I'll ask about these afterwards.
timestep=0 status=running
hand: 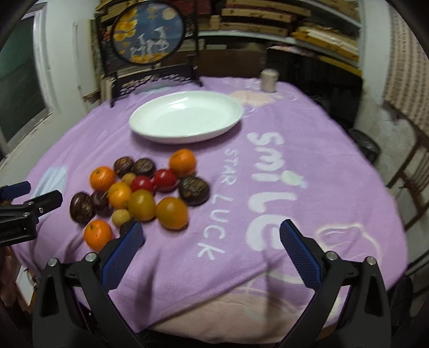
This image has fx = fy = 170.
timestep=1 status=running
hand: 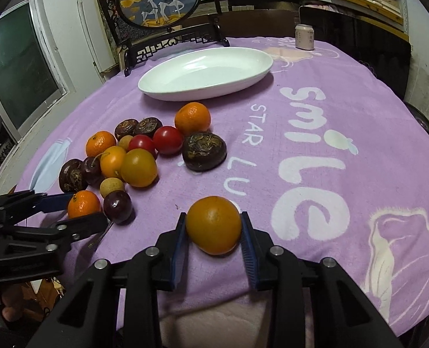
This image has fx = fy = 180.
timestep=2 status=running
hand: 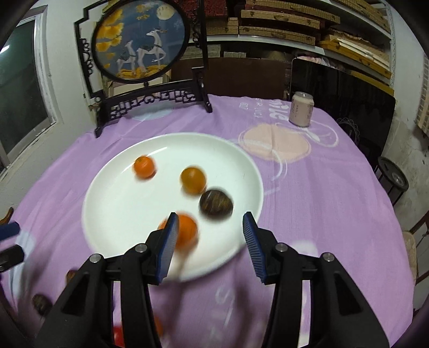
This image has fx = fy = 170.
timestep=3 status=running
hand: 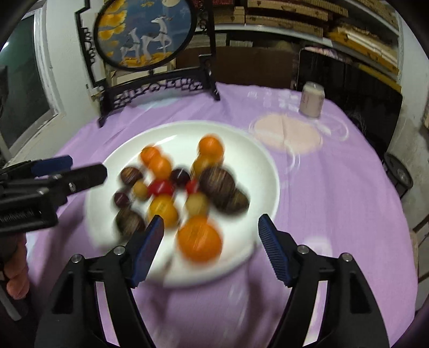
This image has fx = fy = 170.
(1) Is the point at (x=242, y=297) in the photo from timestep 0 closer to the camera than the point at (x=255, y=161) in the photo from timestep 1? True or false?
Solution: true
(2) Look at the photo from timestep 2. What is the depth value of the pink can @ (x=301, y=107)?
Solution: 0.363 m
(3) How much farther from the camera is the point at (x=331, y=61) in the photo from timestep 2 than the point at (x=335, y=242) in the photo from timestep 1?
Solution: 0.657 m
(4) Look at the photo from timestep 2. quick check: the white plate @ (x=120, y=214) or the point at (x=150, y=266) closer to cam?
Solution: the point at (x=150, y=266)
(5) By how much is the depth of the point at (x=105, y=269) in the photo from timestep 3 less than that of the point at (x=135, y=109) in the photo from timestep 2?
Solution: 0.429 m
